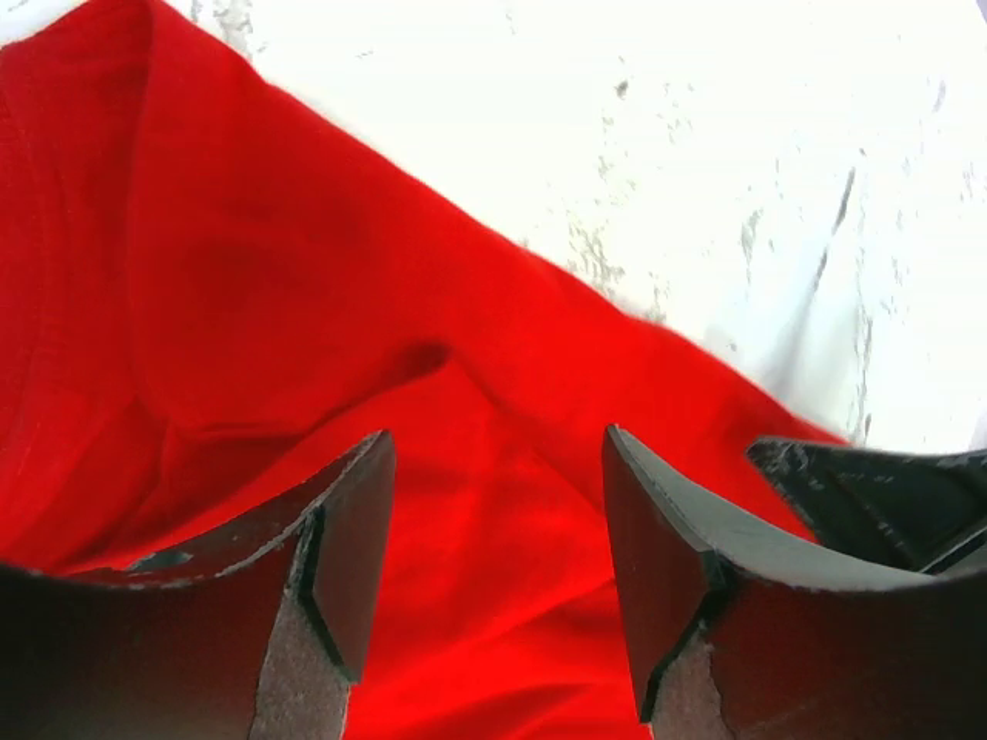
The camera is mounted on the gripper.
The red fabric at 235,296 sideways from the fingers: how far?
Left: 0.080 m

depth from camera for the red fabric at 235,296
0.184 m

